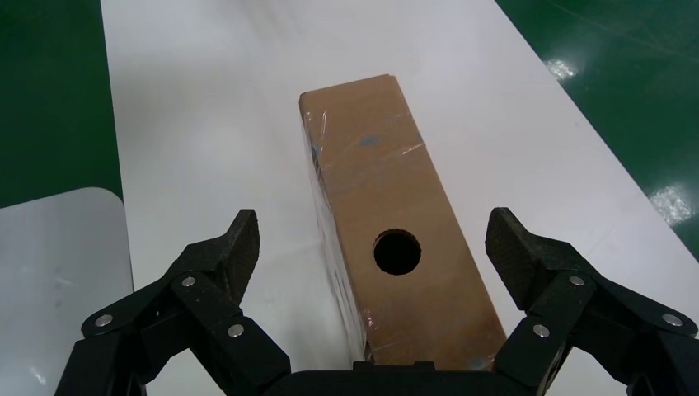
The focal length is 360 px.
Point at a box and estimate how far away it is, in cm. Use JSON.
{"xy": [415, 305], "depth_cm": 13.9}
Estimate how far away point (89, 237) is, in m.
0.40
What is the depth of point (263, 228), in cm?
39.5
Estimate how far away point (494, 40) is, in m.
0.49
